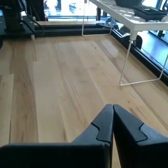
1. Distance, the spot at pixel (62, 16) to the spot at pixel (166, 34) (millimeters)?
2347 millimeters
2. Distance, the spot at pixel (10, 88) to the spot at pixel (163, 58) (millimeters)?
2527 millimeters
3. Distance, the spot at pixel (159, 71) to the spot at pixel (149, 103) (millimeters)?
124 millimeters
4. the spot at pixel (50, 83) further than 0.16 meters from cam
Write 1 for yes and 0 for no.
1
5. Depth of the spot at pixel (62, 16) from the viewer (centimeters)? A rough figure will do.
333 centimeters
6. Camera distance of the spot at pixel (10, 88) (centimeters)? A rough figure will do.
35 centimeters
